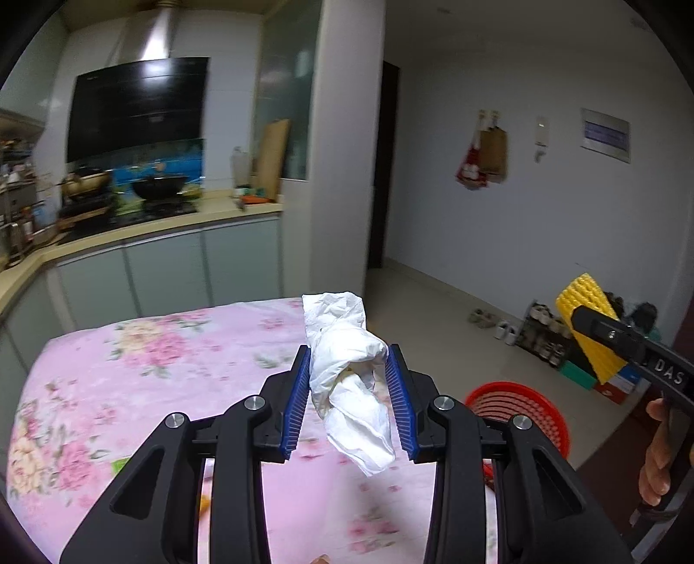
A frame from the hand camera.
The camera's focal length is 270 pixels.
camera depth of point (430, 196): 2.11 m.
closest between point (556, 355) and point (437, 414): Point (437, 414).
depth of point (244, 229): 1.13 m.
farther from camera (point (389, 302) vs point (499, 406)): Point (389, 302).
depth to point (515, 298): 1.73 m.
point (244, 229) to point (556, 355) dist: 1.94 m.
